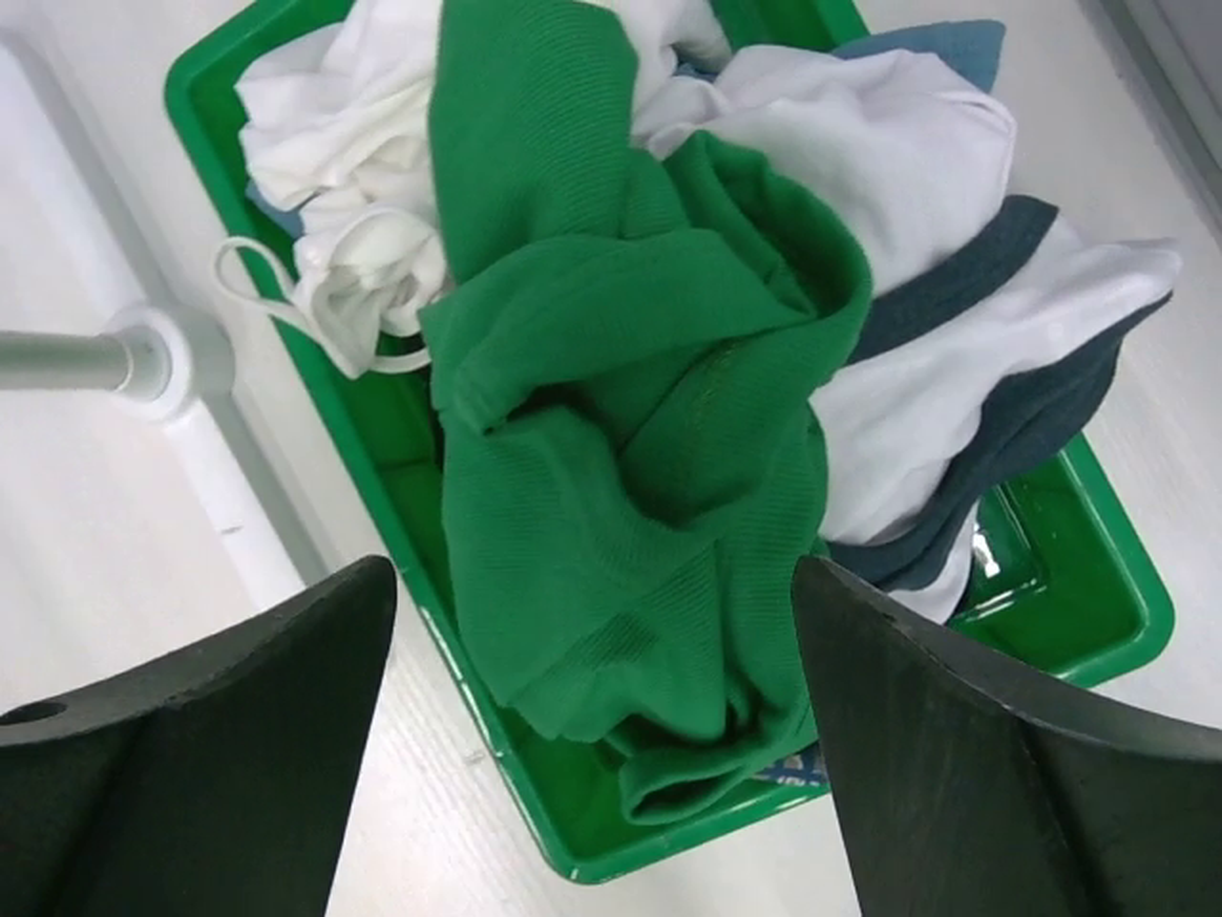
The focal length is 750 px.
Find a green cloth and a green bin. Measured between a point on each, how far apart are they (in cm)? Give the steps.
Green cloth: at (631, 342), depth ≈ 16.1 cm
Green bin: at (1066, 587), depth ≈ 28.9 cm
Difference in the image plane ≈ 18.9 cm
Depth difference = 28.9 - 16.1 = 12.8 cm
Distance = √(difference in the image plane² + depth difference²) = √(18.9² + 12.8²) = 22.8 cm
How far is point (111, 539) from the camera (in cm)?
38.8
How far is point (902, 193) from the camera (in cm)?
20.3
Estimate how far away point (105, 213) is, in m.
0.360
